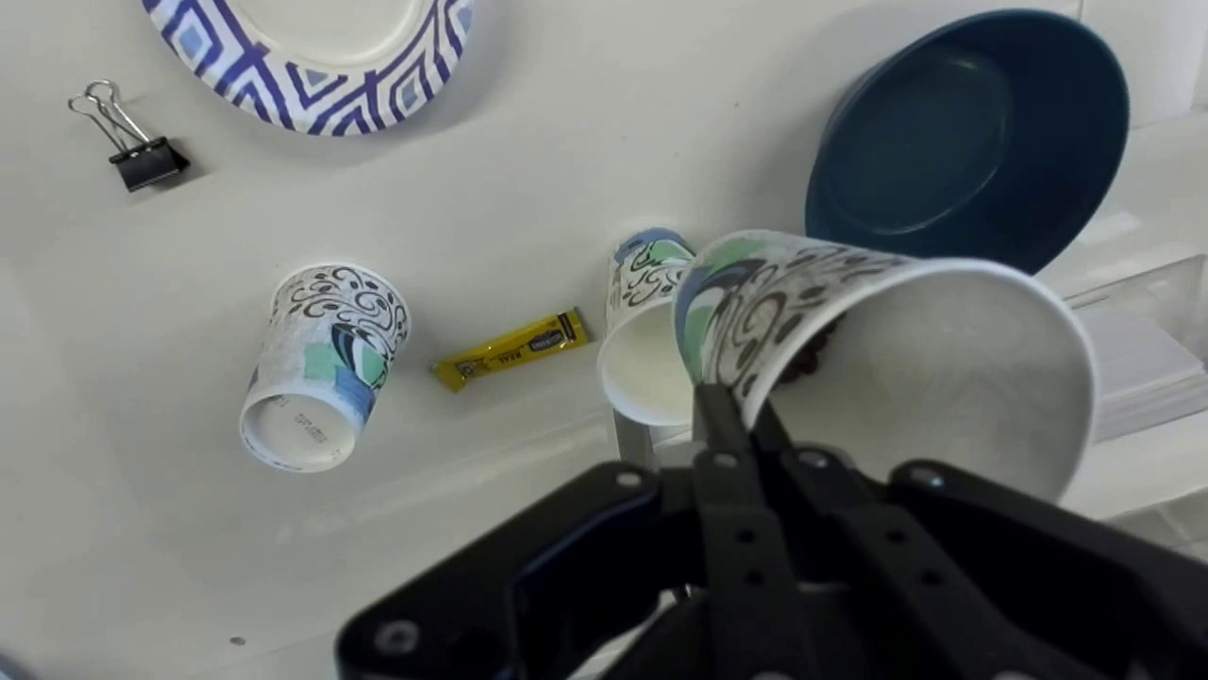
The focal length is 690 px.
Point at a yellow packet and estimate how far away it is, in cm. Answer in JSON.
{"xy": [551, 336], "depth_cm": 48.2}
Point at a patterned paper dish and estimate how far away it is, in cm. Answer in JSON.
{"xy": [328, 83], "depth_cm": 36.2}
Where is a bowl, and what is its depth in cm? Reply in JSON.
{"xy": [975, 135], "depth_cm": 43.2}
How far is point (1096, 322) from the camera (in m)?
0.507
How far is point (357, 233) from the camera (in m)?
0.428
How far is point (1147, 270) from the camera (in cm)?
50.9
